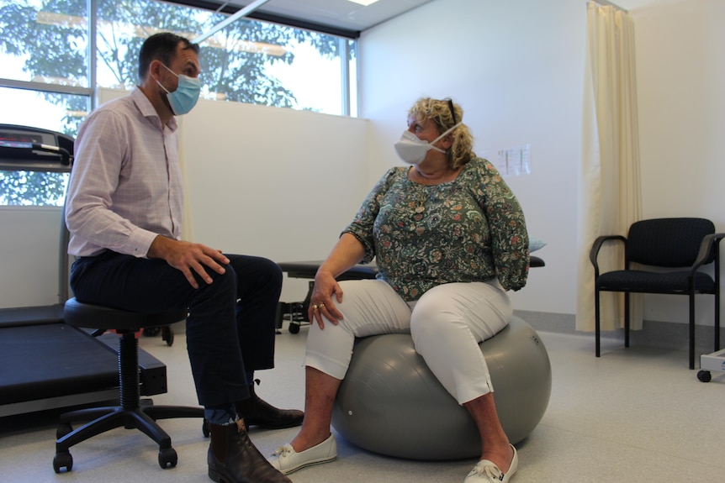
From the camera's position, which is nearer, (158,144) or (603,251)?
(158,144)

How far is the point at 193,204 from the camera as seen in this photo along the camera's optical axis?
5238 millimetres

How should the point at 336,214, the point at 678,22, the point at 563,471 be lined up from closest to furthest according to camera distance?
the point at 563,471 < the point at 678,22 < the point at 336,214

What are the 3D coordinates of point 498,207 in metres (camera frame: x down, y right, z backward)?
(-0.11, 0.45, -2.01)

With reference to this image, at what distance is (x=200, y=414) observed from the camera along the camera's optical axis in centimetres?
216

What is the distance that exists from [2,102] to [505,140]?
396 cm

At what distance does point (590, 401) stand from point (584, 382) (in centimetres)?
36

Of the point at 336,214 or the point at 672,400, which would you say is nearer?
the point at 672,400

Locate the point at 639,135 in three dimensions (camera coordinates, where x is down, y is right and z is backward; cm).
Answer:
(-70, 183, -403)

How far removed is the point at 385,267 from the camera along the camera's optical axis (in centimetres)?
219

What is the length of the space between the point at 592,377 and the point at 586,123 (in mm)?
1689

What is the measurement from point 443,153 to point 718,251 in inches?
87.5

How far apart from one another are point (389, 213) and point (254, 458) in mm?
930

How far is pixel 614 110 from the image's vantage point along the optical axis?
387 centimetres

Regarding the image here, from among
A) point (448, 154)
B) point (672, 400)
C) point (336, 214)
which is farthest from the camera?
point (336, 214)

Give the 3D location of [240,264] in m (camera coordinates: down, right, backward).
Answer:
(0.08, -0.40, -2.03)

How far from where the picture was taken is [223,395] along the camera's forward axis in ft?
5.33

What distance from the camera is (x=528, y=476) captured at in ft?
5.87

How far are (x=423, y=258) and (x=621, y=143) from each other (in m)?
2.44

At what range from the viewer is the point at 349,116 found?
20.7ft

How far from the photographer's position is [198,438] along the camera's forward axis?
7.27 feet

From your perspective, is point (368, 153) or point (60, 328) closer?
point (60, 328)

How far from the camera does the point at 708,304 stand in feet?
12.0
